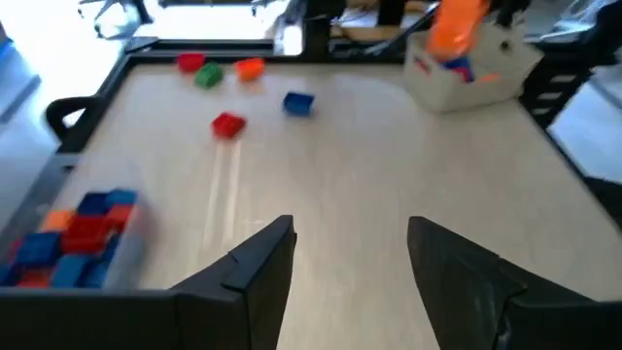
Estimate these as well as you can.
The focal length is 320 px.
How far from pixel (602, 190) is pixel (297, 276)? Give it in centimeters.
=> 44.7 centimeters.
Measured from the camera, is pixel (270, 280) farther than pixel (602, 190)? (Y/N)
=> N.
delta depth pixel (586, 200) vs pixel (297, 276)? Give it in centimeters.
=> 8.4 centimeters.
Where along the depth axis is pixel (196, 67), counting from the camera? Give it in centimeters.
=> 58.7 centimeters.
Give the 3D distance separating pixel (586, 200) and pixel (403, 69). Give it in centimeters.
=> 37.4 centimeters.
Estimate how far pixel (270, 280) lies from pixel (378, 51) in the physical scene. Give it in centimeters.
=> 63.7 centimeters.
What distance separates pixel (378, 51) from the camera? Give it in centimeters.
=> 63.1 centimeters.
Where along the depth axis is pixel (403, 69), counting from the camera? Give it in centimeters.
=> 62.8 centimeters.
